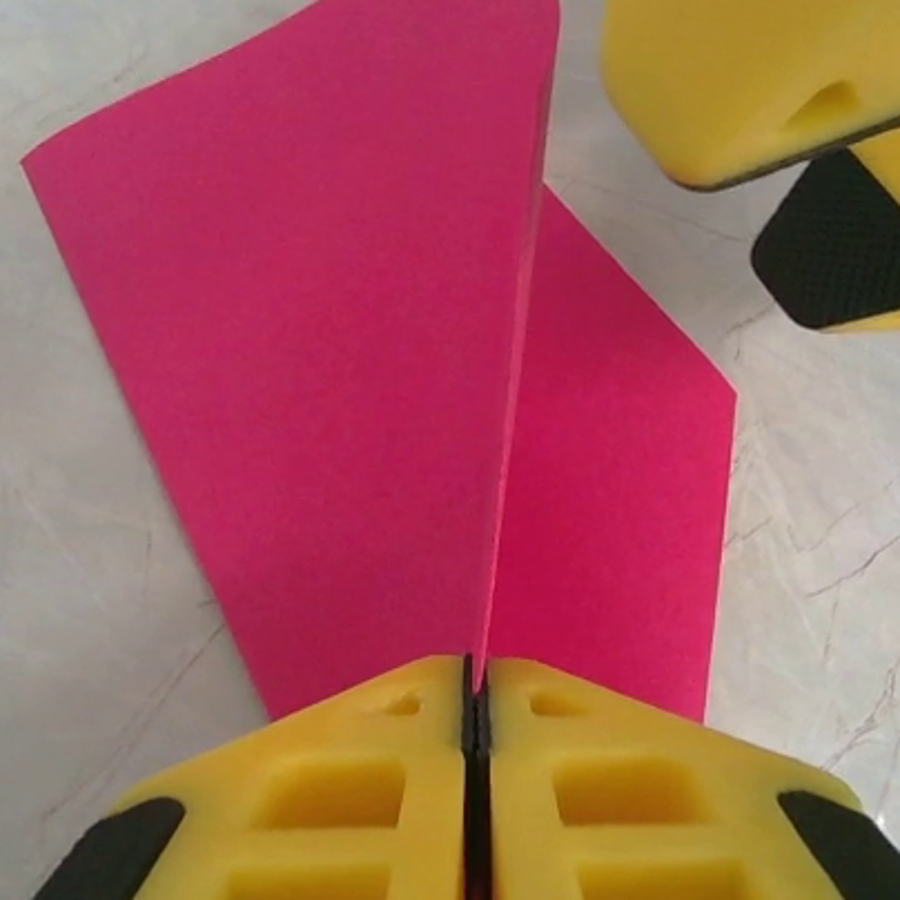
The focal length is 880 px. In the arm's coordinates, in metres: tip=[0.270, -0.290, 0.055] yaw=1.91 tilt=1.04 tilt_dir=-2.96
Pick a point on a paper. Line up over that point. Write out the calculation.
Paper: at (295, 228)
Spot straight below the gripper: (408, 764)
Error right in the image ≈ -0.025 m
Error up in the image ≈ 0.092 m
Image right, in the arm's axes = (cos(yaw), sin(yaw)) = (cos(1.91), sin(1.91)) = (-0.333, 0.943)
Image up, in the arm's axes = (-sin(yaw), cos(yaw)) = (-0.943, -0.333)
Move = error right × image right + error up × image up = -0.025 × (-0.333, 0.943) + 0.092 × (-0.943, -0.333) = (-0.078, -0.054) m
Target = tip + move = (0.270, -0.290) + (-0.078, -0.054) = (0.192, -0.344) m
Length of the move = √((-0.078)² + (-0.054)²) = 0.095 m
Lined up before the move (within 0.02 m)? 0.095 ≥ 0.02, so no
